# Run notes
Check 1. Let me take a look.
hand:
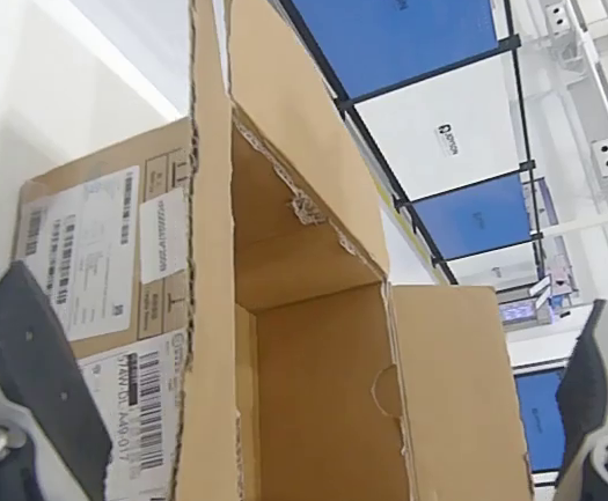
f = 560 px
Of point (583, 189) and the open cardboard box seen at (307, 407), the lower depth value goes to the open cardboard box seen at (307, 407).
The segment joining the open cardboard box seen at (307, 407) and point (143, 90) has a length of 34.3 centimetres.
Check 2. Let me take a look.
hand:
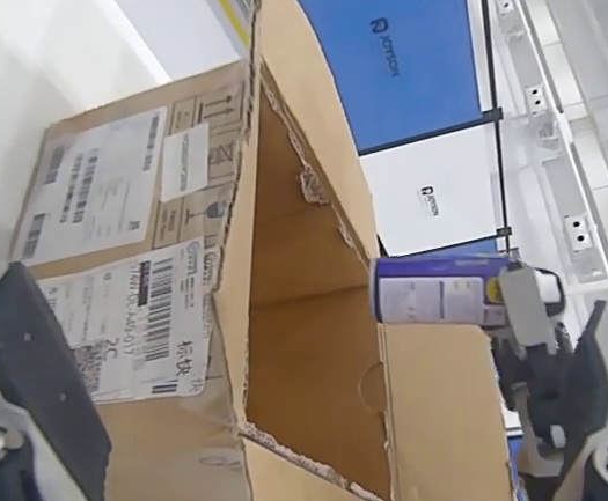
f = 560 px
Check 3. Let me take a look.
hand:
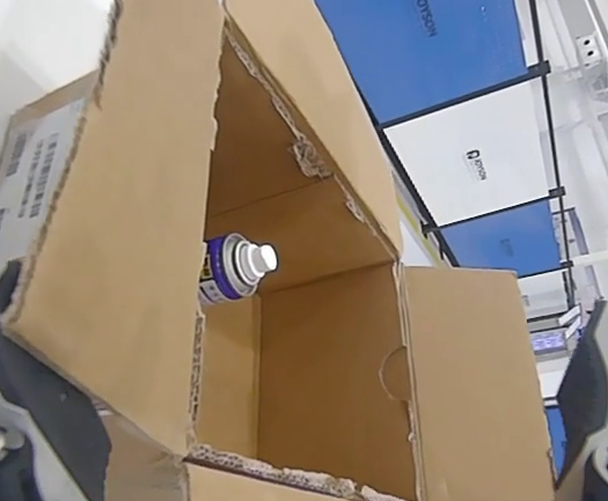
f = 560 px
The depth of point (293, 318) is 57.2 centimetres.
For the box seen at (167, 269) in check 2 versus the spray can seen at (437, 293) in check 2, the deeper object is the spray can.
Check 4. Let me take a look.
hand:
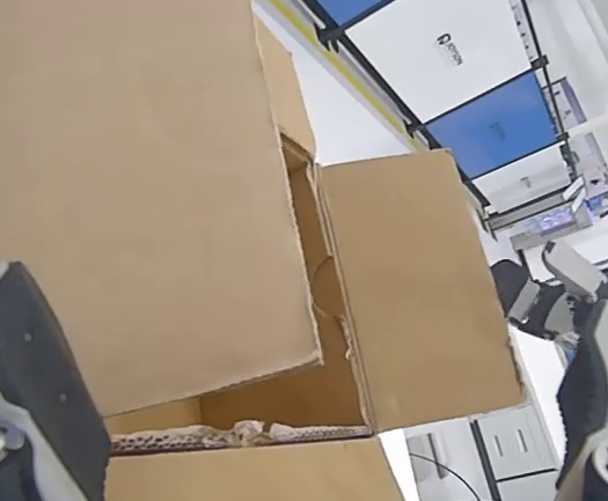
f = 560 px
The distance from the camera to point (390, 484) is 35.5 centimetres.
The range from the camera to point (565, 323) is 44.3 centimetres.
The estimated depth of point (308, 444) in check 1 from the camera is 52.3 centimetres.
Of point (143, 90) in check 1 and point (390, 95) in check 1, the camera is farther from point (390, 95) in check 1.
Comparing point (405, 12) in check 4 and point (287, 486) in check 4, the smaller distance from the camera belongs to point (287, 486) in check 4.
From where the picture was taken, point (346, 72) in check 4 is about 340.3 centimetres away.
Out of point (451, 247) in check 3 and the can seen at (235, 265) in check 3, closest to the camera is the can seen at (235, 265) in check 3.
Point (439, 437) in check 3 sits 46.0 centimetres from the camera.
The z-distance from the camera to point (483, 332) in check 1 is 52.7 centimetres.
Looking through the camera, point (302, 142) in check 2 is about 42.0 centimetres away.
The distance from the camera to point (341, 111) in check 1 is 347.6 centimetres.
